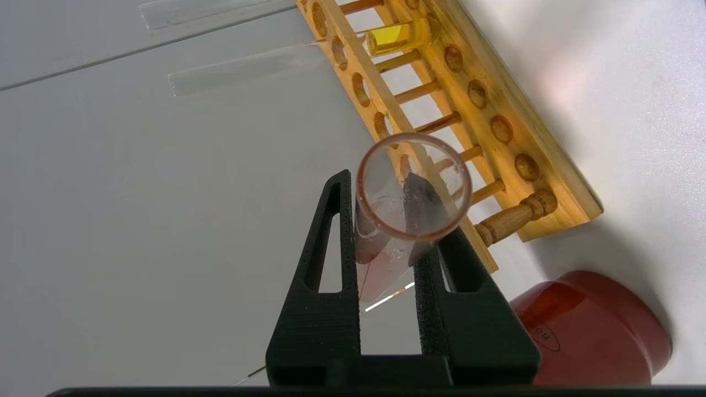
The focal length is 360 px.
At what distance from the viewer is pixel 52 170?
388 millimetres

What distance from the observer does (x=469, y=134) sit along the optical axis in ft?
0.868

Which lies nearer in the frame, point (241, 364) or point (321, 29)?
point (321, 29)

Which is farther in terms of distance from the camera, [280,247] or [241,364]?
[280,247]

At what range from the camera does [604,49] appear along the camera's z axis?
0.169 meters

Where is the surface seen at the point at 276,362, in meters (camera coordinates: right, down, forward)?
(-0.014, 0.032, 0.068)

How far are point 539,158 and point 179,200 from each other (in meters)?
0.361

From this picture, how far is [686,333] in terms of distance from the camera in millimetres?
192

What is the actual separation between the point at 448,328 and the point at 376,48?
20.2 centimetres

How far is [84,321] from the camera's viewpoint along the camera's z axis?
34.8 cm

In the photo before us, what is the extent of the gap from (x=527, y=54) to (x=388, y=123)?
9.0cm

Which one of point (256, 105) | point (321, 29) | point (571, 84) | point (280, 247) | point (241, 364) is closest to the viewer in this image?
point (571, 84)

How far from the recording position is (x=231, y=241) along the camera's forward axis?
395mm

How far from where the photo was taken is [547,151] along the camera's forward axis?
0.212m

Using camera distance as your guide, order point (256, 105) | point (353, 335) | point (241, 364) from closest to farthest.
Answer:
point (353, 335) → point (241, 364) → point (256, 105)

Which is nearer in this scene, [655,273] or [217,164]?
[655,273]

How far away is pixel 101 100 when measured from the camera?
0.421 m

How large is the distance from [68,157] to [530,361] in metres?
0.485

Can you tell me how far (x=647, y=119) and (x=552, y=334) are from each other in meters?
0.119

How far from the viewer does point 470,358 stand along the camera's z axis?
2.65 inches

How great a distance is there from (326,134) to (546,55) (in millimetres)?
295

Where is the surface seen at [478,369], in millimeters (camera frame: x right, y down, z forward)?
(24, 33, 66)

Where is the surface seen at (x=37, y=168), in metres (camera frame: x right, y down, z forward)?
(-0.341, -0.030, 0.386)
